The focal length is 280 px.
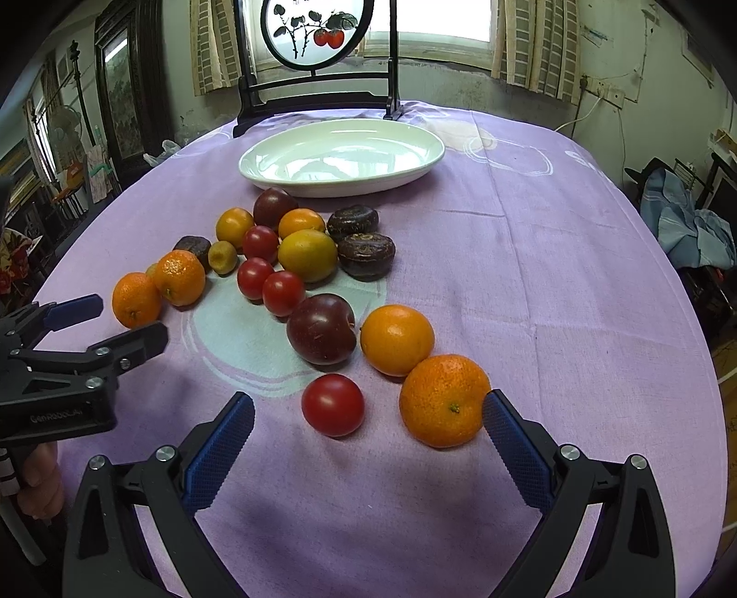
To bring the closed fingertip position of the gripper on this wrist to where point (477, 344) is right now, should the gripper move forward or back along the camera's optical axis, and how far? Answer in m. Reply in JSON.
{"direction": "forward", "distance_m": 0.036}

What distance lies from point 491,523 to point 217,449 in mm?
125

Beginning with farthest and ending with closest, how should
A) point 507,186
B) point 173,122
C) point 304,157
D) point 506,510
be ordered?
point 173,122 > point 304,157 > point 507,186 > point 506,510

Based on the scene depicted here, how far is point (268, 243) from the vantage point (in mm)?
200

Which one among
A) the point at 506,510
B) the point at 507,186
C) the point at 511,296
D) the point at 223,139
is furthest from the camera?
the point at 223,139

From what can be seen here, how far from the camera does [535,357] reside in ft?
0.511

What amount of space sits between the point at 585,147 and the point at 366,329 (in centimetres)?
128.6

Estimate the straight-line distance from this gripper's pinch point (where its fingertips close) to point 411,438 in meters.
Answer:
0.032

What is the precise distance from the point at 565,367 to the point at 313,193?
0.249 meters

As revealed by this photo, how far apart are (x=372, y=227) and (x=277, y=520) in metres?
0.209

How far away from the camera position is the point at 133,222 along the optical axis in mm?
287

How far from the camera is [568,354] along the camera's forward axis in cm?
15.4

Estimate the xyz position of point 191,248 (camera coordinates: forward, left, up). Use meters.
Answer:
(0.202, 0.151, 0.056)

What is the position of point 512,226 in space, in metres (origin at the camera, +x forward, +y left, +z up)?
(0.242, -0.138, 0.085)

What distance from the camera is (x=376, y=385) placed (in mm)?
151

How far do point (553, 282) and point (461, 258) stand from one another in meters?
0.081

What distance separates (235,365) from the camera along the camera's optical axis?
15.9 cm

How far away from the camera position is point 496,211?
0.258m

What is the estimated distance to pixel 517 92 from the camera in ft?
2.404

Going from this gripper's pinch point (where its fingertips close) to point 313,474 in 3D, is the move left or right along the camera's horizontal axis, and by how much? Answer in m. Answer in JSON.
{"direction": "left", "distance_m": 0.029}

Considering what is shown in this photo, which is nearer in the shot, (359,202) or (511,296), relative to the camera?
(511,296)

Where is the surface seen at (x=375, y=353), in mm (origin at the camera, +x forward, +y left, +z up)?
(141, -3, -20)

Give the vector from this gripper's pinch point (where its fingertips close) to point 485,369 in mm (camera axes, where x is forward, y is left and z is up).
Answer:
(25, -66, 4)

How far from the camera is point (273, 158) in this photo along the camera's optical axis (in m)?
0.338

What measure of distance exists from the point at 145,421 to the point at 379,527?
0.156 meters

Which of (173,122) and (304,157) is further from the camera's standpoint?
(173,122)

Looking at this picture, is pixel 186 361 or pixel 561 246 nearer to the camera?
pixel 186 361
